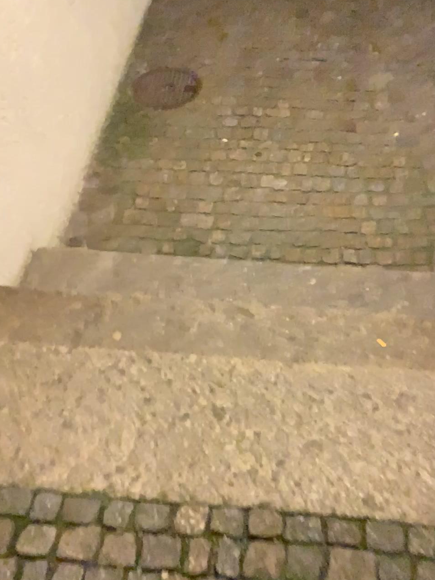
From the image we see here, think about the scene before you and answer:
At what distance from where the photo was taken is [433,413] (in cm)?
142

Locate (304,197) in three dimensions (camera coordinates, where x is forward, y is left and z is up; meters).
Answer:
(2.68, -0.32, 0.34)

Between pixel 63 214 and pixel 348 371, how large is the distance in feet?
4.71

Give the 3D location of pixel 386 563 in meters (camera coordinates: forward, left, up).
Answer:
(1.20, -0.29, -0.46)

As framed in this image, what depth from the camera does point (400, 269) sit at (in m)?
2.33

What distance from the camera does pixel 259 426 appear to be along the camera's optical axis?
1422 millimetres

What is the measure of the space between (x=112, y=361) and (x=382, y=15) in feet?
8.65

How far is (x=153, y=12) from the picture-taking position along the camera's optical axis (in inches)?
145

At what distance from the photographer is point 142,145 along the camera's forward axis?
9.74 ft

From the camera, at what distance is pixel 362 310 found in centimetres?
200

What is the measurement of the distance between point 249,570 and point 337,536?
17cm

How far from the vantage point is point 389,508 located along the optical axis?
4.18 feet

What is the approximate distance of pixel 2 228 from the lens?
6.97 feet

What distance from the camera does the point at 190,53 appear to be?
3.42 m

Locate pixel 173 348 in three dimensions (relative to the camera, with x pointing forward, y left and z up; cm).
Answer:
(177, 11, -14)

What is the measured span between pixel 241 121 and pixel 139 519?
207cm

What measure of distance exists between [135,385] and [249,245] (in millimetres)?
1068
